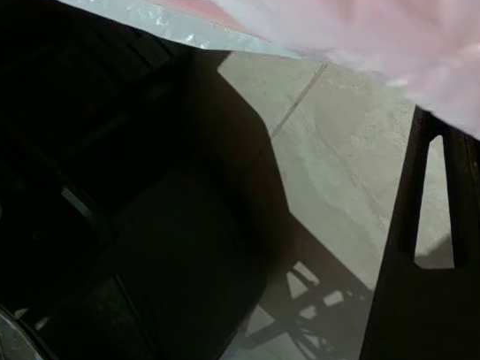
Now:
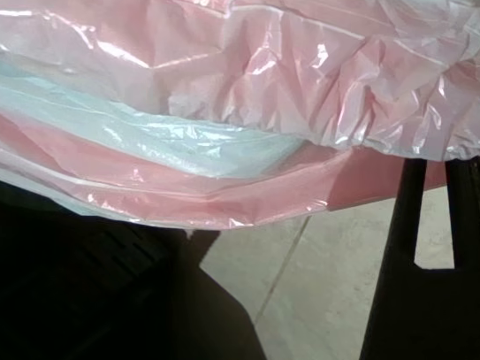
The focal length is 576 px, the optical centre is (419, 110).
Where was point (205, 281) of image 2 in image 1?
[222, 86]
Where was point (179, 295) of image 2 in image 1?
[192, 97]
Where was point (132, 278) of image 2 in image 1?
[149, 70]
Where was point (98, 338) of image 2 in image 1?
[112, 128]
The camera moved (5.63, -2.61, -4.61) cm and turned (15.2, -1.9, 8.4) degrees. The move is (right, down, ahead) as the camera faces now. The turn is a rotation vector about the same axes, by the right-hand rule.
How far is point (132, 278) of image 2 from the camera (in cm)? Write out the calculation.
Match in image 1: (149, 70)
Lens distortion: small
Corrected for the turn = (149, 70) rotated by (-15.2, 1.9, -8.4) degrees = (174, 263)
Disparity in x = 174 − 132 = 42 px
Pixels from centre = 174 − 419 = -245 px
Depth = (focal length × move right − pixels from centre × move ahead) / disparity = (576 × 5.63 − (-245) × (-4.61)) / 42 = (3242.88 − 1129.45) / 42 = 2113.43 / 42 = 50.3 cm
